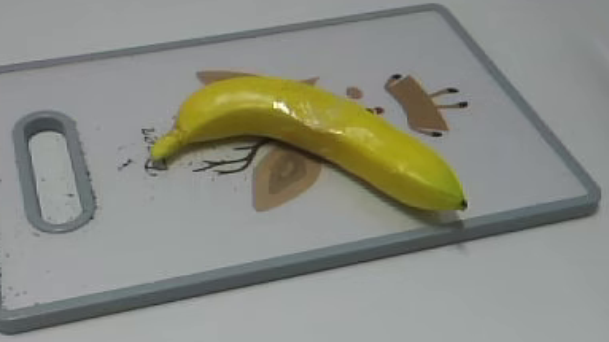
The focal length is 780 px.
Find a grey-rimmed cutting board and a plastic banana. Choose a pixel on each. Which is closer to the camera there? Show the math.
Grey-rimmed cutting board: at (15, 309), depth: about 42.3 cm
Plastic banana: at (318, 137), depth: about 46.8 cm
Compare the depths: 42.3 < 46.8
Closer: grey-rimmed cutting board
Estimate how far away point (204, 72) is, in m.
0.552
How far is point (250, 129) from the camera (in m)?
0.486
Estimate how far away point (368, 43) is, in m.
0.567
